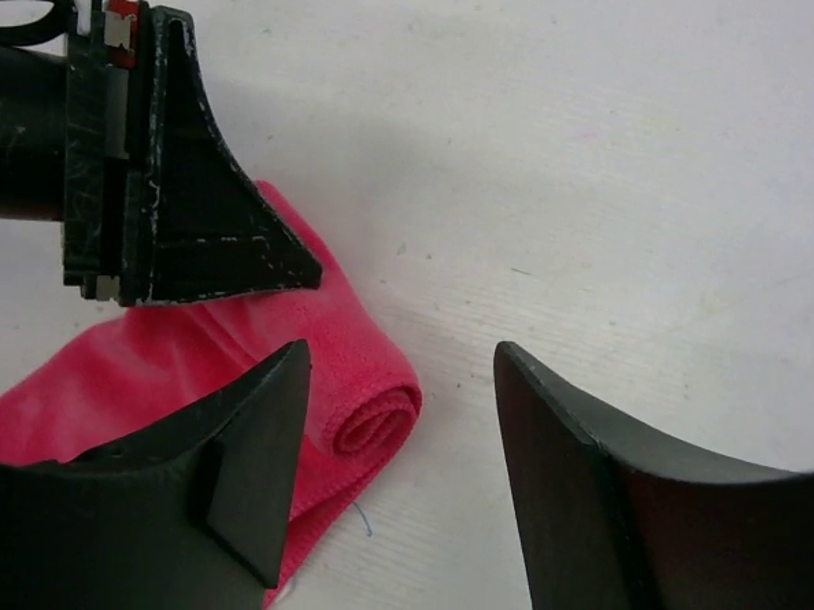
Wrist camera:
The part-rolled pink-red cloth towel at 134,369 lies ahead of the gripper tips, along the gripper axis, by 0.06 meters.
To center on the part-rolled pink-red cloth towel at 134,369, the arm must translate left.
